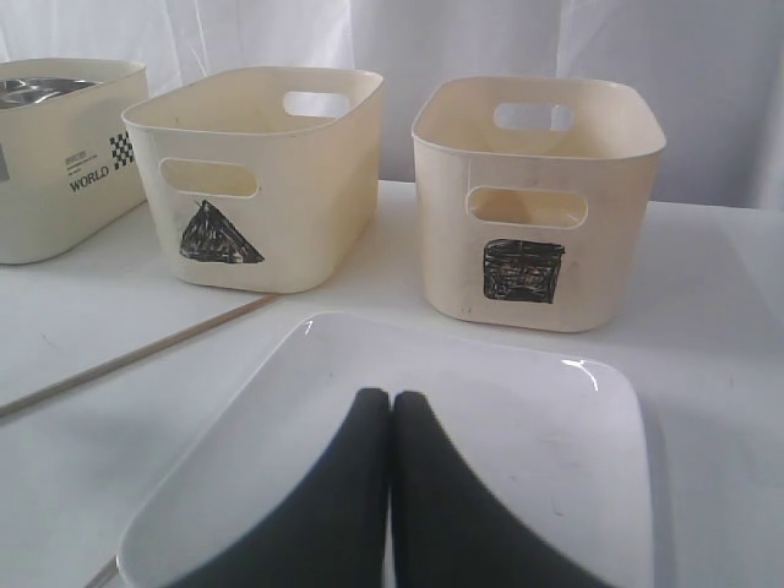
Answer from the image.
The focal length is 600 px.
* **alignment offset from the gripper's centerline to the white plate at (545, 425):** 0.10 meters to the right and 0.14 meters down.
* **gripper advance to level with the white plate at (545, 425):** 0.21 meters.
